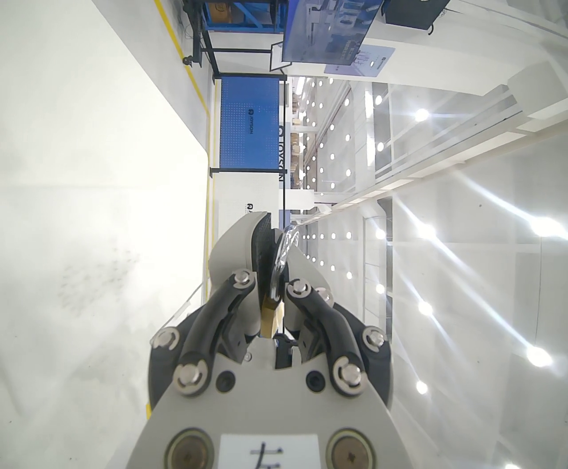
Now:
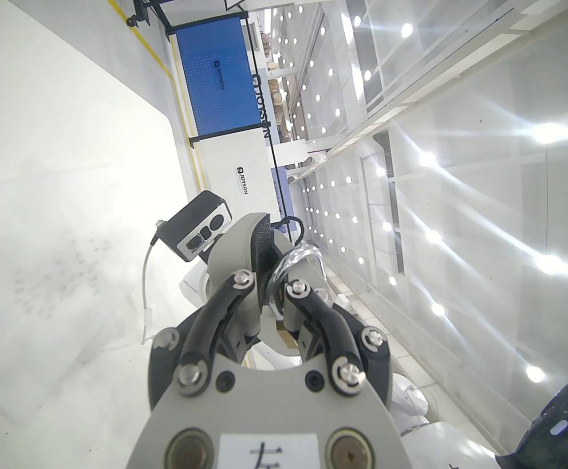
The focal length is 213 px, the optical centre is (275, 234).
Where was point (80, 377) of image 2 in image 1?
[83, 381]
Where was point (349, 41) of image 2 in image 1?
[369, 115]
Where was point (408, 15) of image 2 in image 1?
[425, 102]
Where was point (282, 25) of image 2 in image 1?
[312, 90]
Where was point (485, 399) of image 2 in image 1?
out of view
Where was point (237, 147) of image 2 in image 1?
[252, 185]
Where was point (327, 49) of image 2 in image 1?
[347, 118]
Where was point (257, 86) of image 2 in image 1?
[281, 136]
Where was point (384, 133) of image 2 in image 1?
[388, 199]
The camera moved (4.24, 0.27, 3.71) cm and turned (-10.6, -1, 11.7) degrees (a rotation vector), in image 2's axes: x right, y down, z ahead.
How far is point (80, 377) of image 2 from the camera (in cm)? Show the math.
Match in image 1: (83, 381)
Lens distortion: too large to triangulate
Estimated depth ≈ 22.9 cm
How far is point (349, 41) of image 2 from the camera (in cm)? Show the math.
Match in image 1: (369, 115)
Lens distortion: too large to triangulate
Estimated depth ≈ 452.6 cm
